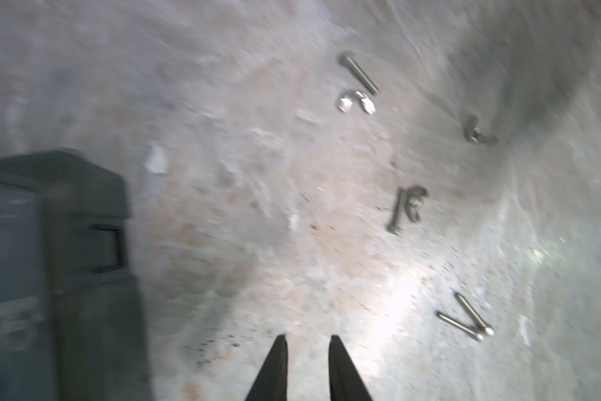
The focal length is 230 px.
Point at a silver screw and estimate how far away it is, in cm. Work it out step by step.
Pixel: (448, 320)
Edges: (437, 315), (483, 338)
Apparent size = sqrt((483 - 437)^2 + (338 - 315)^2) = 51 px
Real size ≈ 4.3 cm
Distance = focal length * real size / apparent size = 230 * 4.3 / 51 = 19.4 cm
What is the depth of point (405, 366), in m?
0.18
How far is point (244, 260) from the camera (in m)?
0.18
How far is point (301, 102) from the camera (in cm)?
18.9
